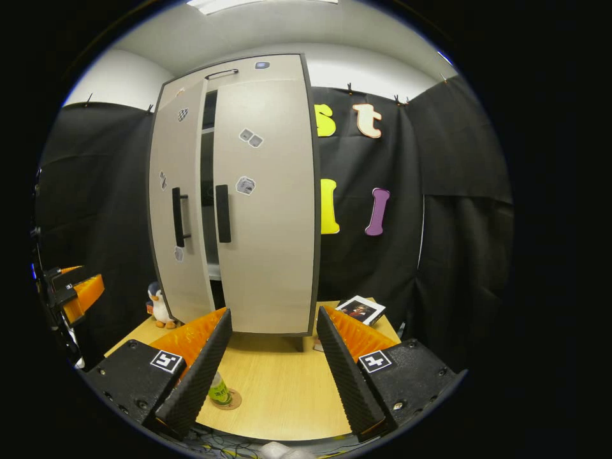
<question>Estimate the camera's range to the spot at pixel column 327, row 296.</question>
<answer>Looks like 101.4cm.</answer>
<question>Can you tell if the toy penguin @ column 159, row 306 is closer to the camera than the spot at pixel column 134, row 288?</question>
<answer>Yes</answer>
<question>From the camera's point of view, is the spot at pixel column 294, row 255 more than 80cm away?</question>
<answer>No</answer>
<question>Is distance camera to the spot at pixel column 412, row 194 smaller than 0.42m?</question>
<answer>No</answer>
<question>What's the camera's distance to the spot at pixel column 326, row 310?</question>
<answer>It's roughly 14.1cm from the lens.</answer>
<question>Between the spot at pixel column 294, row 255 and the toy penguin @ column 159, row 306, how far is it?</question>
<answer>approx 61.2cm</answer>
